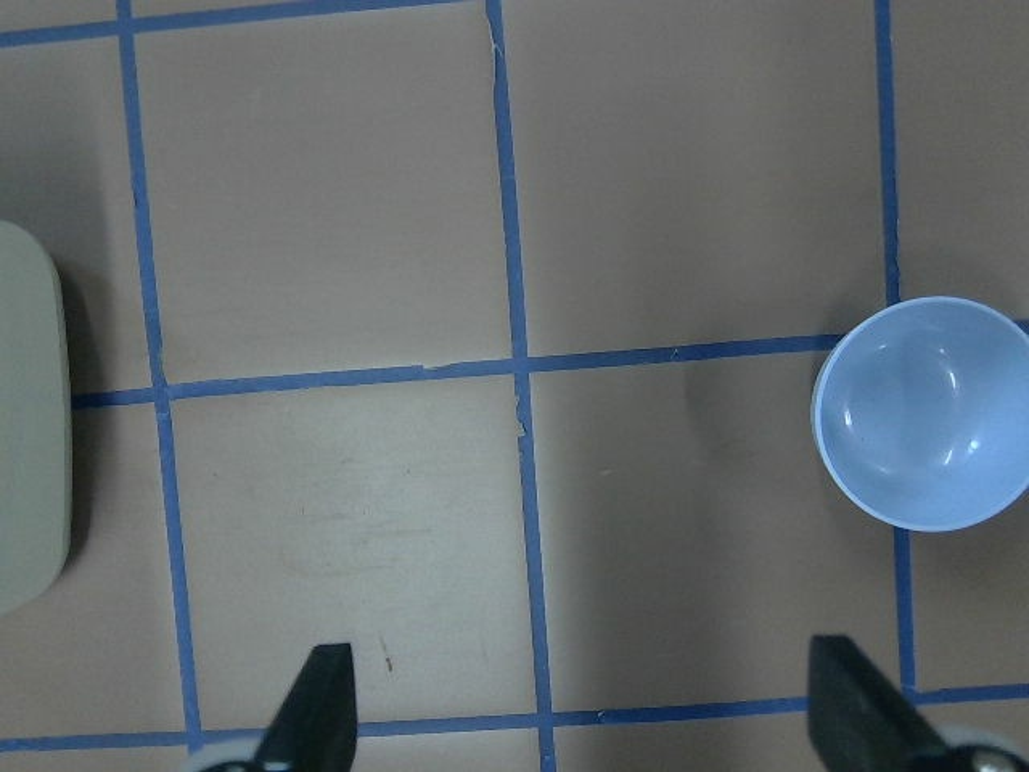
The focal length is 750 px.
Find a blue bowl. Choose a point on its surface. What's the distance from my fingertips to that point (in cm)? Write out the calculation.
Where the fingertips would meet: pixel (576, 656), depth: about 16.0 cm
Blue bowl: pixel (920, 402), depth: about 47.2 cm
Forward = object depth - fingertip depth = 47.2 - 16.0 = 31.2 cm
Right of the fingertips: about 24.2 cm
Down from the fingertips: about -4.9 cm
Total distance = sqrt(forward^2 + right^2 + down^2) = sqrt(31.2^2 + 24.2^2 + (-4.9)^2) = 39.8 cm
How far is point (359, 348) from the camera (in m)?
0.489
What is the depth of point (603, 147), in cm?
47.6
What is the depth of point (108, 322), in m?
0.494
